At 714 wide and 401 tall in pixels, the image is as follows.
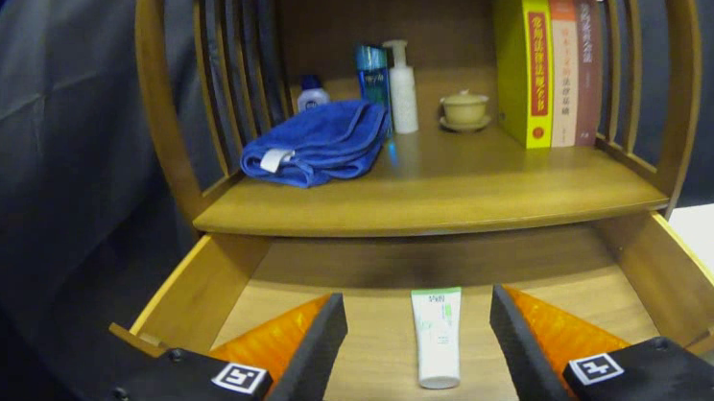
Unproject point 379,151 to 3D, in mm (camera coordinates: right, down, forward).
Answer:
(36, -92, 507)

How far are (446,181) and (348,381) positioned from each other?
0.274m

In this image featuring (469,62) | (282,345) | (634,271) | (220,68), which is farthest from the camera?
(469,62)

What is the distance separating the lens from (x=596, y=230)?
1.195 ft

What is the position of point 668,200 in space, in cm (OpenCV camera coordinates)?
(33.0, 1.1, 21.4)

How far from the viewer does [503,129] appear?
21.00 inches

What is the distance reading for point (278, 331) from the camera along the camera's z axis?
4.60 inches

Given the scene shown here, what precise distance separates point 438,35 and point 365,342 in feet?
1.999

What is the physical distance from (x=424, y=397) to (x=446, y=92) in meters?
0.593

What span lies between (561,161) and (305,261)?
394 millimetres

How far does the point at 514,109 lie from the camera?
46.2 cm

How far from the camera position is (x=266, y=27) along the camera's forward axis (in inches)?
21.26

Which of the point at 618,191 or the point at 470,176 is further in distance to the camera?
the point at 470,176

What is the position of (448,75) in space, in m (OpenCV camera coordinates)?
(0.177, -0.288, 0.563)

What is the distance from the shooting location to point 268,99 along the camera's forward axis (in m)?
0.568

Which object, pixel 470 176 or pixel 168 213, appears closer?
pixel 470 176

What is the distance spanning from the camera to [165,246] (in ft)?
2.967

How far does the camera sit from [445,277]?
0.370 m

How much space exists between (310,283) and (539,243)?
12.62 inches

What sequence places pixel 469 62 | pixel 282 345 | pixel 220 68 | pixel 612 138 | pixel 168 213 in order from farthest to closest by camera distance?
pixel 168 213
pixel 469 62
pixel 220 68
pixel 612 138
pixel 282 345

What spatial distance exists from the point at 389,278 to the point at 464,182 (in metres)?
0.169

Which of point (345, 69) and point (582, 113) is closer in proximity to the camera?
point (582, 113)

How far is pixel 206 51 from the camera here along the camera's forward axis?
1.269ft
